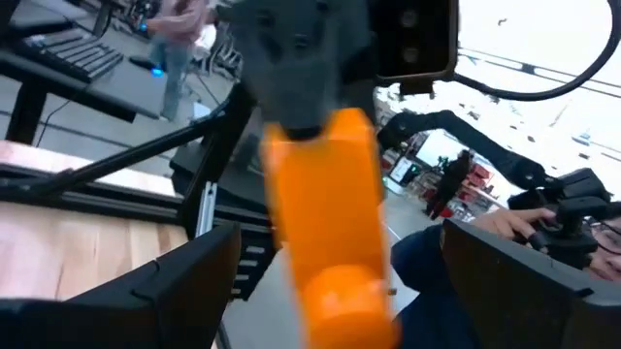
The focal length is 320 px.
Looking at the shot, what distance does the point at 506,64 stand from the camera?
10.560ft

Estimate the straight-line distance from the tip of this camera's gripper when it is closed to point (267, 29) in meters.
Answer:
0.087

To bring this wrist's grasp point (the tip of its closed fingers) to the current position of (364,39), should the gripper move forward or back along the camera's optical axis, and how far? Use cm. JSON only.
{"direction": "forward", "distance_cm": 2.6}

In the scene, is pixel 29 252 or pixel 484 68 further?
pixel 484 68

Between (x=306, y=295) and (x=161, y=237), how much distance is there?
1.742ft

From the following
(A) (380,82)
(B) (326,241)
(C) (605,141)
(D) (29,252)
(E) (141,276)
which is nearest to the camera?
(E) (141,276)

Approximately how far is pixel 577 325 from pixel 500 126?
12.833 ft

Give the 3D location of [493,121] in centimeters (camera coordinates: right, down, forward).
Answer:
(196.9, -61.2, 341.0)

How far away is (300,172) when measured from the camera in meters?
0.093

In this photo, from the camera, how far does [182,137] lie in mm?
527

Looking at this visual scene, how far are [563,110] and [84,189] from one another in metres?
3.966

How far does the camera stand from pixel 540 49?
308.4cm

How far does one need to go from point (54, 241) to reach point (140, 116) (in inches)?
20.96

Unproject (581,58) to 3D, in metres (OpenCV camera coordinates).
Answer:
(2.550, -1.131, 2.953)

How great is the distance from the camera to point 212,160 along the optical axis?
1.874 feet

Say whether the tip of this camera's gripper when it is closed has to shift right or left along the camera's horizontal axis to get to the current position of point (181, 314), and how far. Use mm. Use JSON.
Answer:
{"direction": "left", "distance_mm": 39}

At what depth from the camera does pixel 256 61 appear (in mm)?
119

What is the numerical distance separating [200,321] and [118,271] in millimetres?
450

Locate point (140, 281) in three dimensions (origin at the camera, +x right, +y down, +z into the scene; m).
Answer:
(-0.036, 0.021, 0.064)

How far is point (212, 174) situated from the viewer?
58.3 centimetres

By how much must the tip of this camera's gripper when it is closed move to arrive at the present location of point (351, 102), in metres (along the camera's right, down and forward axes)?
(0.008, -0.054, 0.037)

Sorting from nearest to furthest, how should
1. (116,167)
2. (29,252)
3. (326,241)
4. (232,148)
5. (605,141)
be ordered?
(326,241), (29,252), (116,167), (232,148), (605,141)

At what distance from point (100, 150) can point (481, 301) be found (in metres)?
2.129

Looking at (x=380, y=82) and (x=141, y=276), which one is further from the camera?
(x=380, y=82)

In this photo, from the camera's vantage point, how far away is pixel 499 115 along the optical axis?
11.092 ft

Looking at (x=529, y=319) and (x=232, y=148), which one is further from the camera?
(x=232, y=148)

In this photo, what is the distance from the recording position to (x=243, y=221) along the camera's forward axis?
0.709 metres
